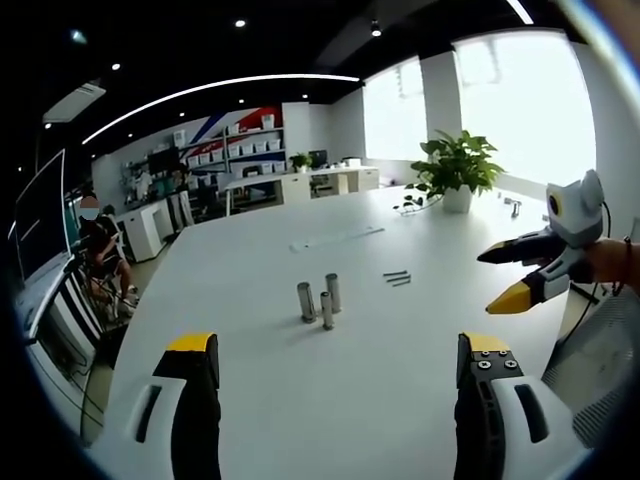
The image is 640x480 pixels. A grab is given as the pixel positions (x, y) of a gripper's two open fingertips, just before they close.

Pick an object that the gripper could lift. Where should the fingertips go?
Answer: [[292, 304], [319, 300]]

